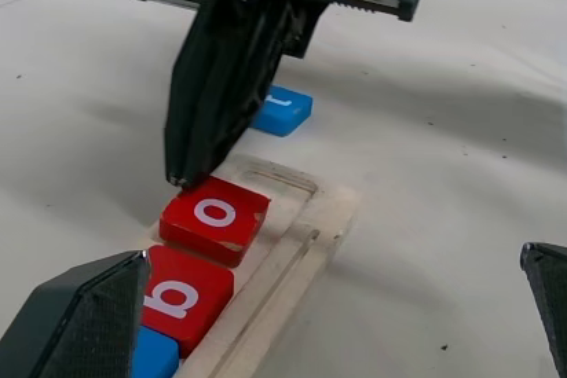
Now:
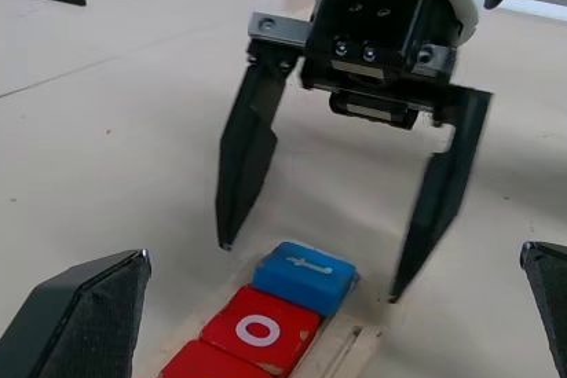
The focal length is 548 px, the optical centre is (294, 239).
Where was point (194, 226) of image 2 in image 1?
[138, 150]
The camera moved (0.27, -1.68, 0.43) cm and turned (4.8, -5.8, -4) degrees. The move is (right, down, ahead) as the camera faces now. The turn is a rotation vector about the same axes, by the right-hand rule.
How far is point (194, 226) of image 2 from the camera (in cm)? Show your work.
Same point in image 1: (138, 150)
Lens distortion: small
Without the rotation = (138, 150) rotated by (-4.8, 5.8, 4) degrees = (203, 190)
Disparity in y = 190 - 226 = -36 px
Pixels from centre = 190 - 239 = -49 px
Depth = (focal length · move down - pixels from centre · move ahead) / disparity = (548 · (-1.68) - (-49) · 0.43) / (-36) = (-920.64 - (-21.07)) / (-36) = -899.57 / (-36) = 25.0 cm
